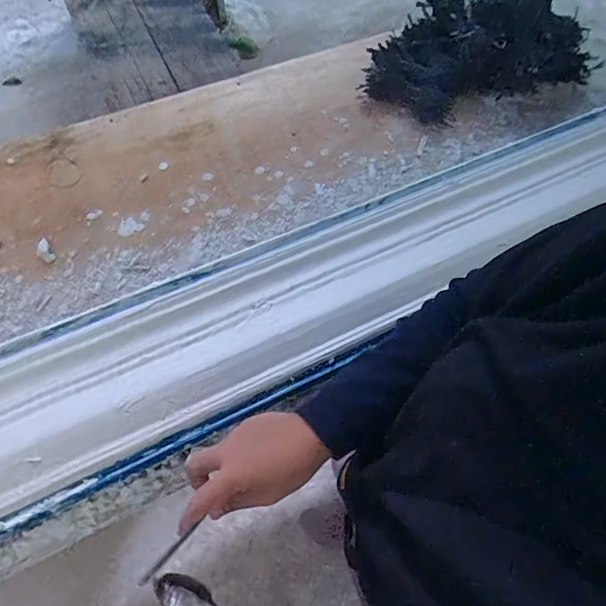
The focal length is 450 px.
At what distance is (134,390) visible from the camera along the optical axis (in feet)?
1.677

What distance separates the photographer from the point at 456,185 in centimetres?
65.7

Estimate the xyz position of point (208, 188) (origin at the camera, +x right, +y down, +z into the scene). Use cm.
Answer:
(-15.3, -18.5, 71.9)

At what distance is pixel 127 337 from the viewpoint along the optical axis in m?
0.540

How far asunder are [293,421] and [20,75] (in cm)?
214.8

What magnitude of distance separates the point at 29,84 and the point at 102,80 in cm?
96.6

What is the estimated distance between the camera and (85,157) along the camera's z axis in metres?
0.736

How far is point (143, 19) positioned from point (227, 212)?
0.958 metres

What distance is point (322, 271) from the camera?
0.586m

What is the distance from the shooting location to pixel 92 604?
1.150m

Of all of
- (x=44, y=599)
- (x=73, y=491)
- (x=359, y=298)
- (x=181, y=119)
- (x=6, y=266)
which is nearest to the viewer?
(x=73, y=491)

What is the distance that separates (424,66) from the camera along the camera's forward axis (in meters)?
0.818

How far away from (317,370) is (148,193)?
1.318 feet

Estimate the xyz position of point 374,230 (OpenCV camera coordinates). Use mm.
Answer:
(99, -101, 621)

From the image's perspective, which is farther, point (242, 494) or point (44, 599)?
point (44, 599)

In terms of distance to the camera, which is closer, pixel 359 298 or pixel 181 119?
pixel 359 298

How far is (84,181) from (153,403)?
1.365ft

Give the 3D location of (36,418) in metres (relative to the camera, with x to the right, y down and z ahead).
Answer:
(-0.290, 0.125, 0.495)

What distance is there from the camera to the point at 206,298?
0.567 m

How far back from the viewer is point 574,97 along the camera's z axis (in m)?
0.807

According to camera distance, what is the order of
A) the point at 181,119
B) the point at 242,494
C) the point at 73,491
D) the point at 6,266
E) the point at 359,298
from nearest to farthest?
the point at 242,494 → the point at 73,491 → the point at 359,298 → the point at 6,266 → the point at 181,119

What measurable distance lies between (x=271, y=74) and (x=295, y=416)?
2.204 feet

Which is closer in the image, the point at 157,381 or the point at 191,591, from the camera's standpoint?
the point at 191,591
